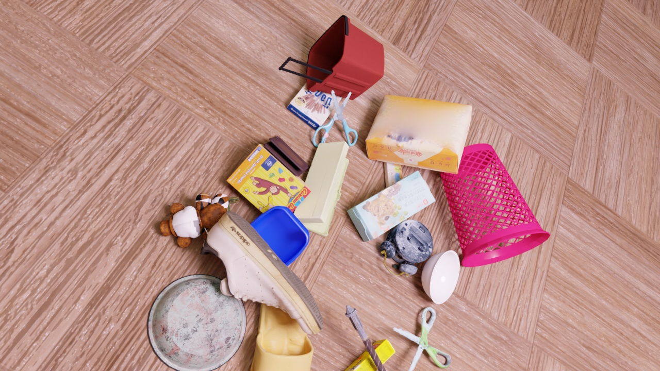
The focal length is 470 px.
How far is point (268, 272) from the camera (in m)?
0.710
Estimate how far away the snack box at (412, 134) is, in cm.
100.9
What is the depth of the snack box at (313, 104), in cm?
103.0
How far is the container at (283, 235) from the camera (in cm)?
82.5
